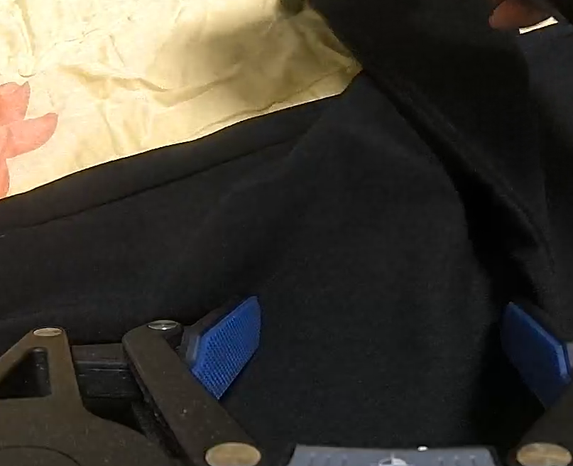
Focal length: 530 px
Operator: Find the depth of point 188,23. I need it in inches. Round it.
Robot: 11
Operator: distance camera point 284,339
I need it in inches. Round it.
Robot: 6
Operator: Please give distance of point 188,23 from point 123,80. I need it in inches. Round it.
Robot: 2
Operator: Who's closer to the camera, point 123,80 or point 303,155?
Robot: point 303,155
Operator: Could you estimate how far point 209,269 is from the camera in inches? Round it.
Robot: 7
Operator: From this vantage point, how far off is point 44,64 in inches? Round it.
Robot: 10
